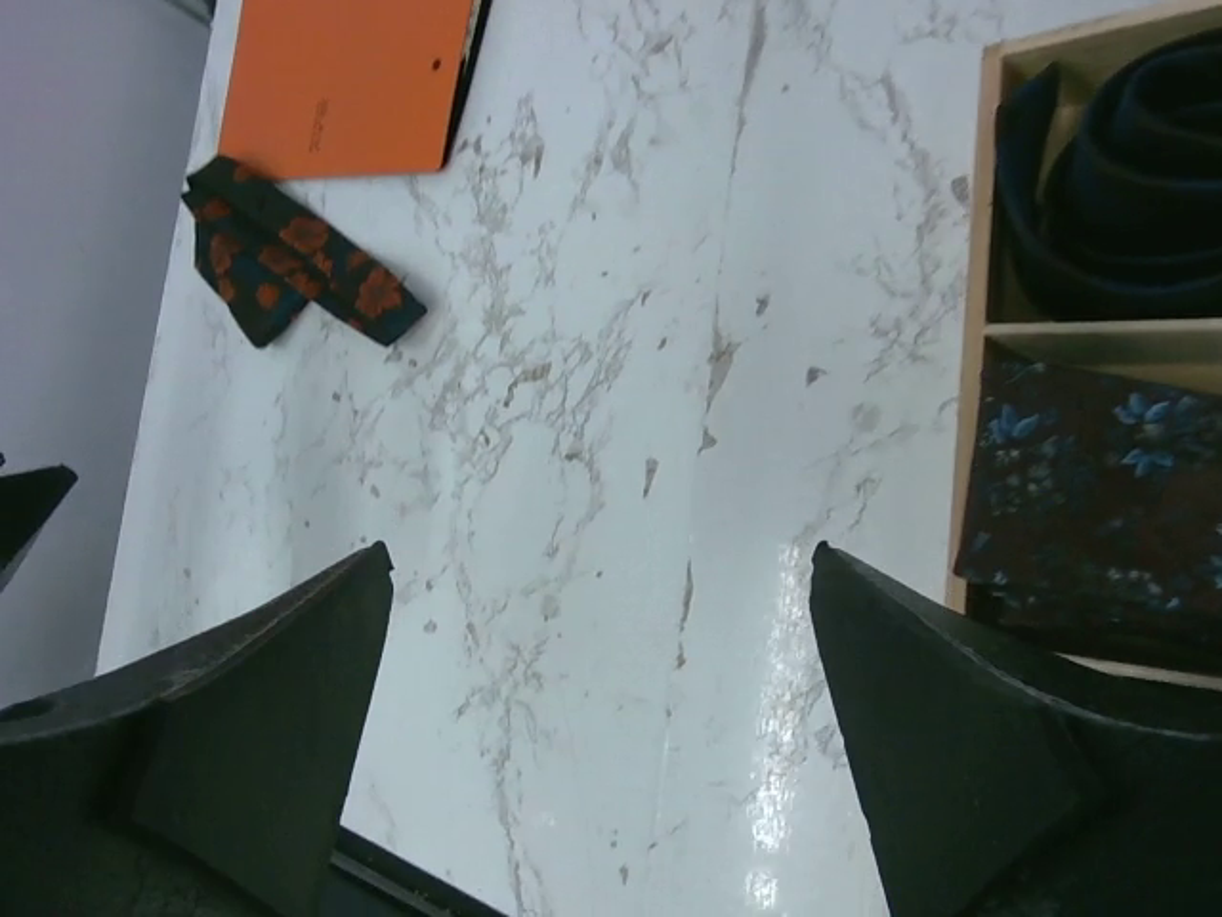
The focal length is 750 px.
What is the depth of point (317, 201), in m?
0.586
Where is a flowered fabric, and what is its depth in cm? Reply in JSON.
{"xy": [1093, 520], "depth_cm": 21.6}
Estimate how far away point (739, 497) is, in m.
0.360
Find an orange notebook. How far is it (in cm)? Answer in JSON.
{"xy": [346, 86], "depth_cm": 56.9}
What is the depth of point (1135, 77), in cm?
22.9
